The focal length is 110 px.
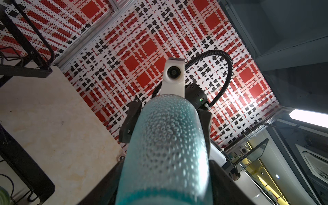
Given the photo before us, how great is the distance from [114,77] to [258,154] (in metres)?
0.94

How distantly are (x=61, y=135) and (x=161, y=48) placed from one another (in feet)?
1.99

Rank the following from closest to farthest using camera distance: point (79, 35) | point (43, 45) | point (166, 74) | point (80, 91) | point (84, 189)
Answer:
point (166, 74), point (84, 189), point (43, 45), point (79, 35), point (80, 91)

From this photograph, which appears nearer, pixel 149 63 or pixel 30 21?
pixel 30 21

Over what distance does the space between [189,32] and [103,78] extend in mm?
575

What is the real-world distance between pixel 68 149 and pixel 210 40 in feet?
2.75

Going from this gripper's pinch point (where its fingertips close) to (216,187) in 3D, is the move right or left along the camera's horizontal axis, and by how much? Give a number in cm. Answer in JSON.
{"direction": "right", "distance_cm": 3.2}

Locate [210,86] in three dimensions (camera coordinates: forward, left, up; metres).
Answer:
(0.711, -0.270, 0.084)

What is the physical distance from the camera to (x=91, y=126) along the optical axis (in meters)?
0.58

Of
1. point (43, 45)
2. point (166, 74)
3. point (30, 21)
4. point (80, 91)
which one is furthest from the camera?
point (80, 91)

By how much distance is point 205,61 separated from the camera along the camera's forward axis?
693 millimetres

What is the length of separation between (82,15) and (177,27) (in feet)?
1.60

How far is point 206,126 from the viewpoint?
0.16 meters

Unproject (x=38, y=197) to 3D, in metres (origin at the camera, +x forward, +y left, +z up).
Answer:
(0.270, 0.299, -0.210)

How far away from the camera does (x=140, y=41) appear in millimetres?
678

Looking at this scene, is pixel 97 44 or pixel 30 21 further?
pixel 97 44

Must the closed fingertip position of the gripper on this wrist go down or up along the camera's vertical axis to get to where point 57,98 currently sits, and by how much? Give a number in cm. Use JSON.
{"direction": "up", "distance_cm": 6.4}

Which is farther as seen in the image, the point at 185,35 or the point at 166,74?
the point at 185,35

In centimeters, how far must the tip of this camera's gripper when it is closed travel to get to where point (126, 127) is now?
6.5

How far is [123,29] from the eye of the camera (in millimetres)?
670

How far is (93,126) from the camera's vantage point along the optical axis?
0.60 m

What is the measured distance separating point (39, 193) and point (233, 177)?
22.95 inches

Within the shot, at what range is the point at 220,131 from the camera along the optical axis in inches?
29.42

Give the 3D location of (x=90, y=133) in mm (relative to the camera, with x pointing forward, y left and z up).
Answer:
(551, 365, -142)

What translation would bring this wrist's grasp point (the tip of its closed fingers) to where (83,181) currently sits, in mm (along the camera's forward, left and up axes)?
(307, 291, -210)

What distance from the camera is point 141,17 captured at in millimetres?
663

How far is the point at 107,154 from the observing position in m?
0.56
